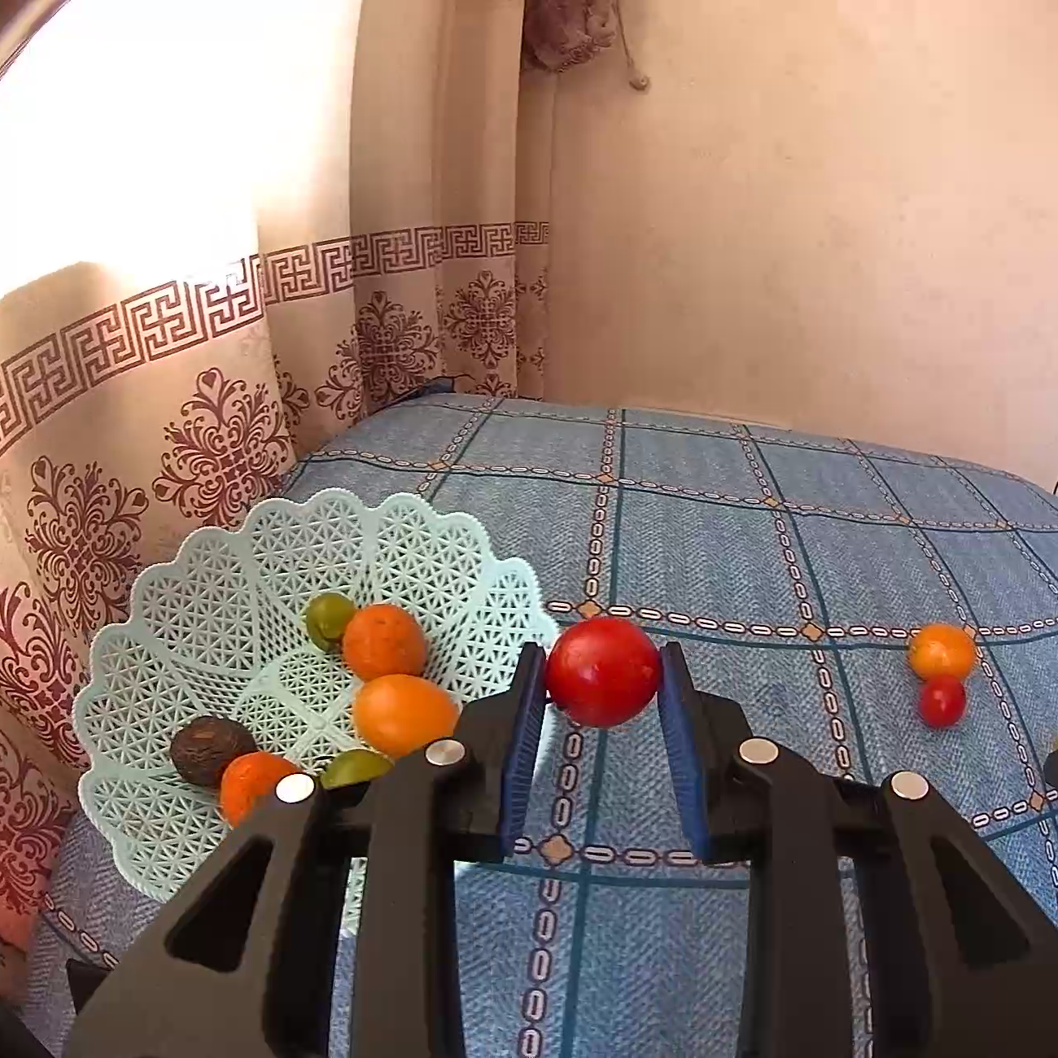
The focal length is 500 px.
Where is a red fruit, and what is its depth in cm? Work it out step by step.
Pixel: (605, 670)
Opposite edges: (565, 710), (641, 630)
Apparent size = sqrt((641 - 565)**2 + (710 - 630)**2) = 110 px
True size ~ 2.7 cm
Depth = focal length * true size / apparent size = 500 * 2.7 / 110 = 12.3 cm
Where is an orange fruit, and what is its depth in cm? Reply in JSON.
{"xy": [397, 714], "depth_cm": 16.9}
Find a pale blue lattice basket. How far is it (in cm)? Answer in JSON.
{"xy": [212, 637], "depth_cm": 19.5}
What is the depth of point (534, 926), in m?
0.136
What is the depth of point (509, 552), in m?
0.293
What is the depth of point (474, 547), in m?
0.228
